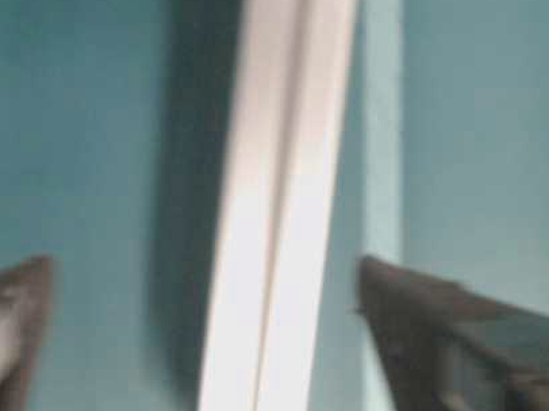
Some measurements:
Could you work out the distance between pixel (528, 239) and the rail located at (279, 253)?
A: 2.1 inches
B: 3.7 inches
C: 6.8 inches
B
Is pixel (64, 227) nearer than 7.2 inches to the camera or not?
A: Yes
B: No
B
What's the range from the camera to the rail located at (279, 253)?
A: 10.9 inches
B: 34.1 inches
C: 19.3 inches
A
